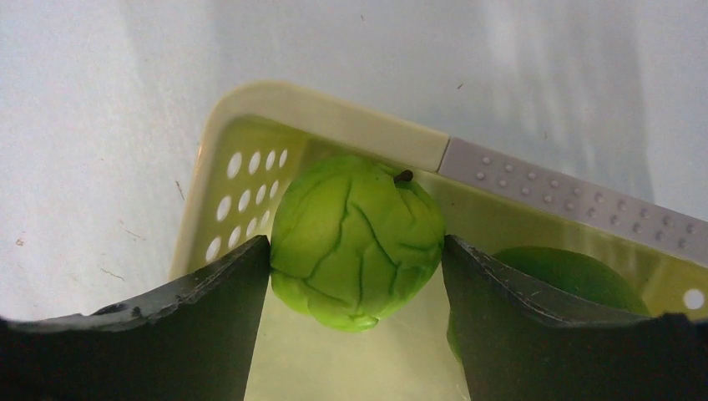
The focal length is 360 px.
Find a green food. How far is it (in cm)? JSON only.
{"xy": [568, 271], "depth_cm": 14.0}
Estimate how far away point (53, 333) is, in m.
0.04
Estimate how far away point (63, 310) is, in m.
0.21
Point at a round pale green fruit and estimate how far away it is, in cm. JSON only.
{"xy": [357, 237], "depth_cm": 12.3}
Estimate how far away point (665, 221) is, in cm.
9.5
